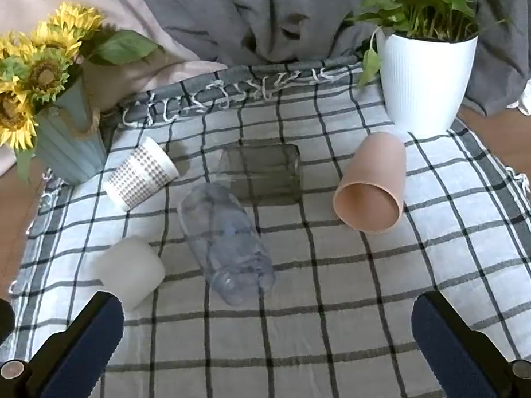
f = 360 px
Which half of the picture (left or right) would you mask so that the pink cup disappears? Right.
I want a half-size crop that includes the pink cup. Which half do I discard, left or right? Left.
